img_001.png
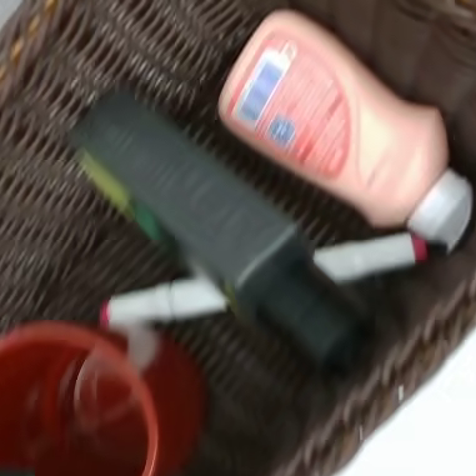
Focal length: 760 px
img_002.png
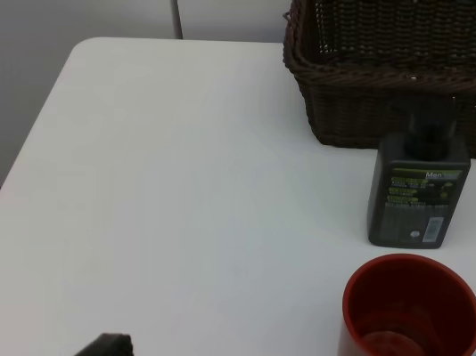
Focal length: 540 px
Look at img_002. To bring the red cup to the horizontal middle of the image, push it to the left.
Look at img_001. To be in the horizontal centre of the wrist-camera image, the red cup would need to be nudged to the right.
